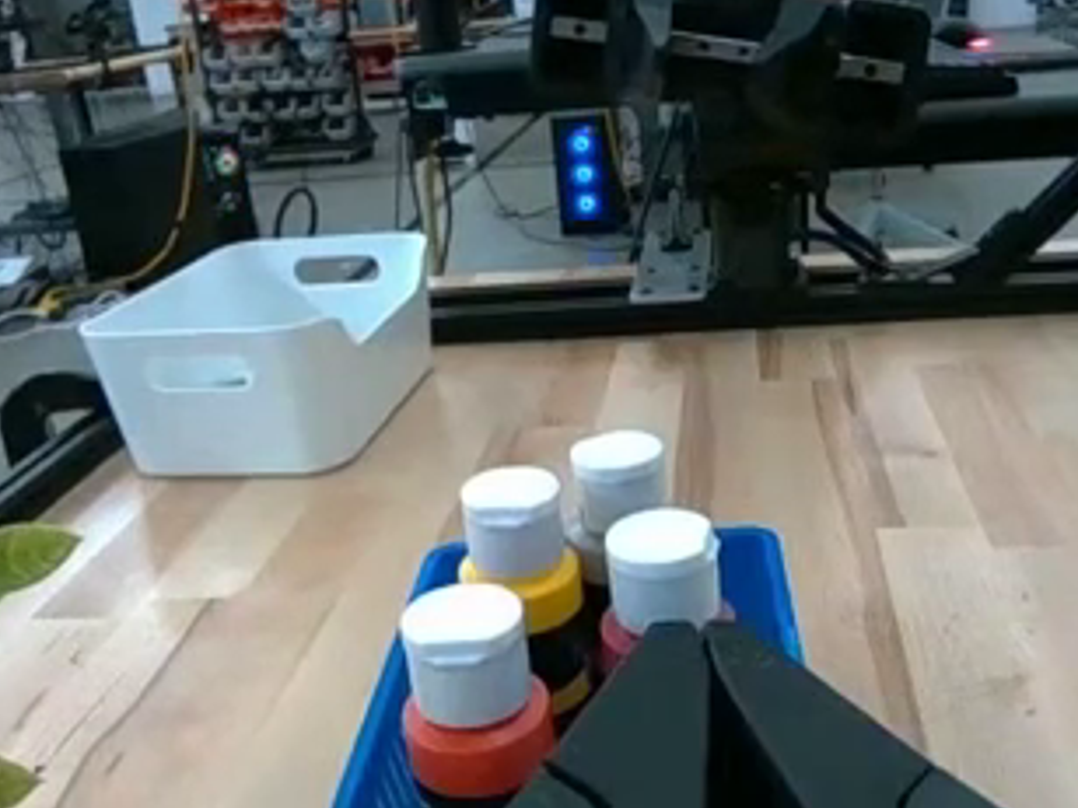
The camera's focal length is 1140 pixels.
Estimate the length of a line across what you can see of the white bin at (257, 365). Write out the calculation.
Actual size ≈ 18.6 cm
Edge pixels: (99, 371), (427, 346)
Apparent size = √((427 - 99)² + (371 - 346)²) = 329 px
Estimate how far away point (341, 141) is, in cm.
500.9
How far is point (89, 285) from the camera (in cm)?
446.5
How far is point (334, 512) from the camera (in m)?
0.543
